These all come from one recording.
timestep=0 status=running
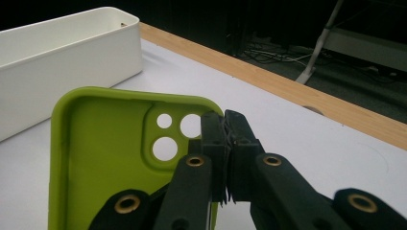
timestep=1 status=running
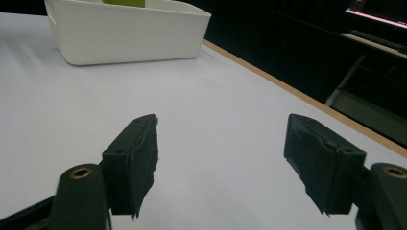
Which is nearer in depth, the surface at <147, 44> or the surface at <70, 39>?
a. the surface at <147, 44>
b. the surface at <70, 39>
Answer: b
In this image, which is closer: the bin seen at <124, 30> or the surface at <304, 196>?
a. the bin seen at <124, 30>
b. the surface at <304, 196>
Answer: b
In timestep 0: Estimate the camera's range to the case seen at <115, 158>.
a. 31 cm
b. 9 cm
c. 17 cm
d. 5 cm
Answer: b
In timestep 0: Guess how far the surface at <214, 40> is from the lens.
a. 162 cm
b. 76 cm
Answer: a
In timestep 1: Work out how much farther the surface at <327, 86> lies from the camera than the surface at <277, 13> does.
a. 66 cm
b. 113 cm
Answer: a
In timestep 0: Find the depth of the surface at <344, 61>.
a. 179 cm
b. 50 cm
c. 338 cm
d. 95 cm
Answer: a
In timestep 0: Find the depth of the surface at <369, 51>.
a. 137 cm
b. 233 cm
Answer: a
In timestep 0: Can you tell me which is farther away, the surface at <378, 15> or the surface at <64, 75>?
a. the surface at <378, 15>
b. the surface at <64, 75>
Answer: a
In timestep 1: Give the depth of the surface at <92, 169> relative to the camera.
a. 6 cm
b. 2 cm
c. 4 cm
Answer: a
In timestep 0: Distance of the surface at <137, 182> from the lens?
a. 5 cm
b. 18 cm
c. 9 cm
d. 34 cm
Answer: c
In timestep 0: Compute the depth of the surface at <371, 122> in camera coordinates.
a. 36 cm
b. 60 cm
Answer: a
